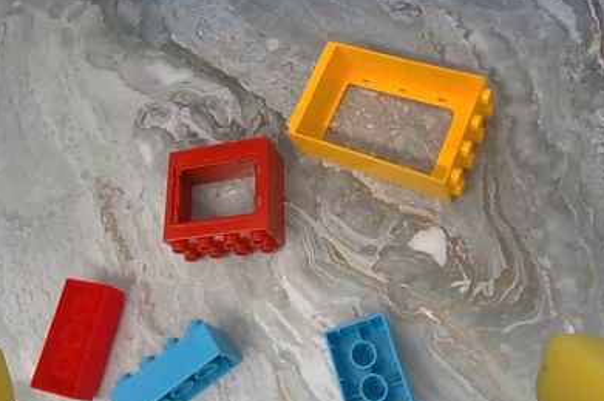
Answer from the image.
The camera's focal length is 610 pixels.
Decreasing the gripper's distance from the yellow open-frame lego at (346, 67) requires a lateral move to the right.
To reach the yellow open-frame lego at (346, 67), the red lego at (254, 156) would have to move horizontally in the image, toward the right.
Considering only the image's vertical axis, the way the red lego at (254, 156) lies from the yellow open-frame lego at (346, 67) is down.
